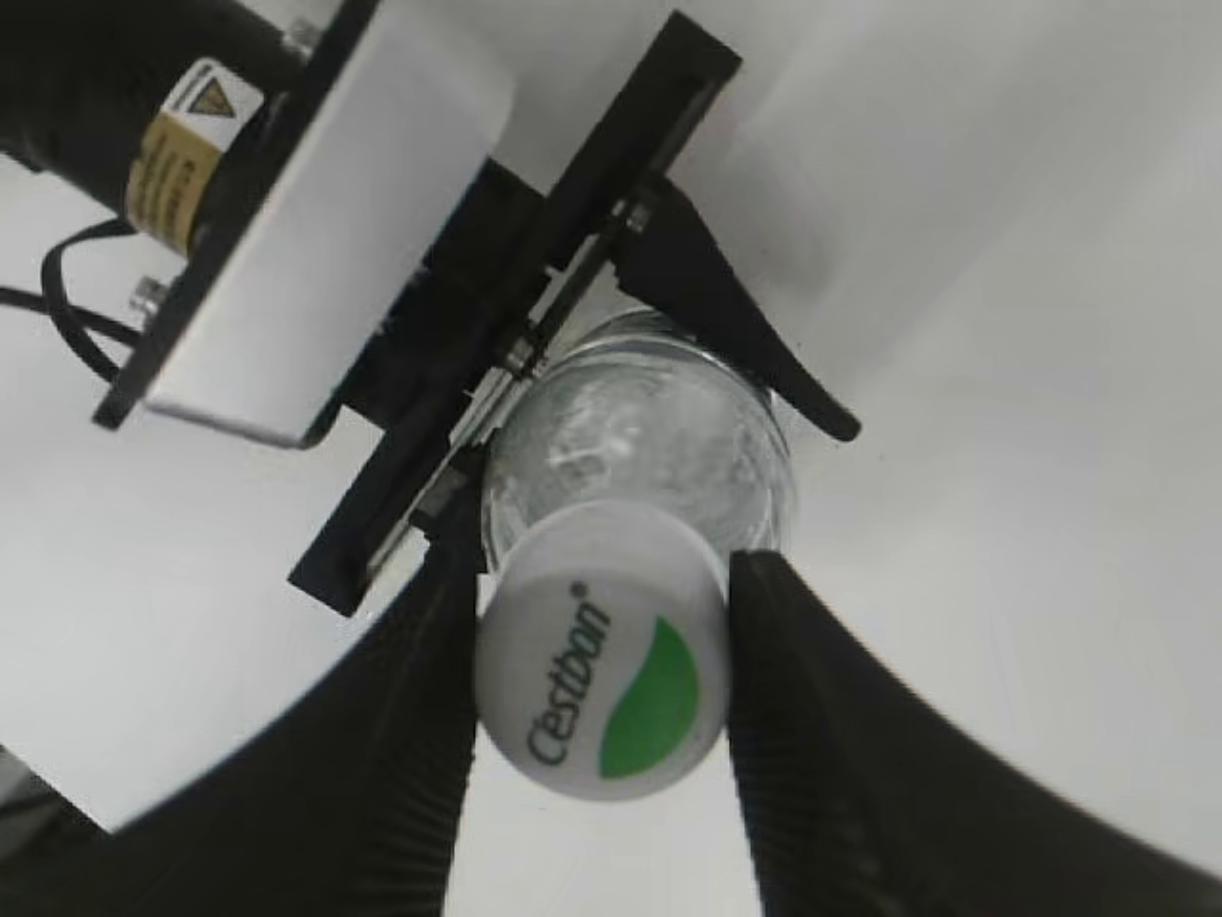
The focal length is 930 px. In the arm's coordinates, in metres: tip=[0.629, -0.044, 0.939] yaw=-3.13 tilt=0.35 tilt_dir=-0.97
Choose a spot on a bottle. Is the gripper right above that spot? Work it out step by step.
Bottle: pixel (638, 469)
Spot straight below the gripper: (606, 620)
Offset right in the picture ≈ 0.000 m
Offset up in the picture ≈ 0.014 m
Picture right, in the arm's axes = (cos(yaw), sin(yaw)) = (cos(-3.13), sin(-3.13)) = (-1.000, -0.012)
Picture up, in the arm's axes = (-sin(yaw), cos(yaw)) = (0.012, -1.000)
Move = offset right × picture right + offset up × picture up = 0.000 × (-1.000, -0.012) + 0.014 × (0.012, -1.000) = (0.000, -0.014) m
Goal = tip + move = (0.629, -0.044) + (0.000, -0.014) = (0.629, -0.058) m
Distance to move = √(0.000² + (-0.014)²) = 0.014 m
Lined up (within 0.02 m)? 0.014 < 0.02, so yes
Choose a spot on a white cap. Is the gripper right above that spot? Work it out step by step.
White cap: pixel (604, 631)
Spot straight below the gripper: (606, 620)
Offset right in the picture ≈ 0.004 m
Offset up in the picture ≈ 0.007 m
Picture right, in the arm's axes = (cos(yaw), sin(yaw)) = (cos(-3.13), sin(-3.13)) = (-1.000, -0.012)
Picture up, in the arm's axes = (-sin(yaw), cos(yaw)) = (0.012, -1.000)
Move = offset right × picture right + offset up × picture up = 0.004 × (-1.000, -0.012) + 0.007 × (0.012, -1.000) = (-0.004, -0.007) m
Goal = tip + move = (0.629, -0.044) + (-0.004, -0.007) = (0.625, -0.051) m
Distance to move = √((-0.004)² + (-0.007)²) = 0.008 m
Lined up (within 0.02 m)? 0.008 < 0.02, so yes
